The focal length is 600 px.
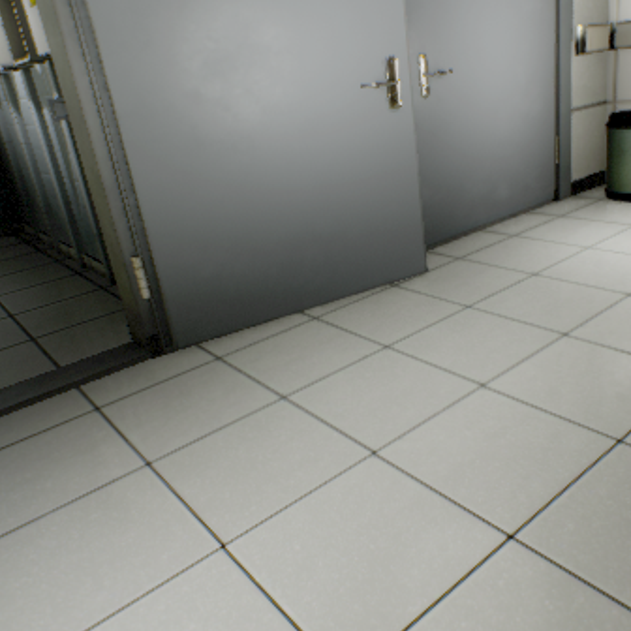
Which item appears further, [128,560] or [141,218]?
[141,218]

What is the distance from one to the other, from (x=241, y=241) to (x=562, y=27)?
273 centimetres

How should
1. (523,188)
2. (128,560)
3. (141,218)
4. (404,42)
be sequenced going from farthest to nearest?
(523,188) → (404,42) → (141,218) → (128,560)

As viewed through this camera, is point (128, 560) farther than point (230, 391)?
No

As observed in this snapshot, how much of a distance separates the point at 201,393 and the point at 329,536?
0.96 metres

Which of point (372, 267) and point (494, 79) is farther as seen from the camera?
point (494, 79)

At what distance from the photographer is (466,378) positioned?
2099 millimetres

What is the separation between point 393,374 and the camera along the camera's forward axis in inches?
86.9

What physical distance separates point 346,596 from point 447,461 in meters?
0.52

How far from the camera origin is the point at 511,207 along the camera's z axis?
387 centimetres

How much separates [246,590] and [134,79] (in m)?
1.79

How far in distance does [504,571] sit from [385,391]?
867 millimetres

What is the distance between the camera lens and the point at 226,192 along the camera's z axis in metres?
2.53

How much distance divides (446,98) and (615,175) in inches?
57.2

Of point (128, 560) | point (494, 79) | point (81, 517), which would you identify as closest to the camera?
point (128, 560)

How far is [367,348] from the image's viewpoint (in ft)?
8.02

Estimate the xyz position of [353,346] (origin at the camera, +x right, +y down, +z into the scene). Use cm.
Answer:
(17, 12, 248)

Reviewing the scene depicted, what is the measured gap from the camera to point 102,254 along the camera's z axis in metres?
3.73

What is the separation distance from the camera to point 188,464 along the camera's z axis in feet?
6.23

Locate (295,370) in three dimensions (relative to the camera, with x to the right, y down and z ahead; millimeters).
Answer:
(-65, 212, 2361)

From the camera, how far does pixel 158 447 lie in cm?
202

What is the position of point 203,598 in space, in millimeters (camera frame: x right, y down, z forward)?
(-244, 636, 1405)

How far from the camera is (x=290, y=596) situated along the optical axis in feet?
4.47
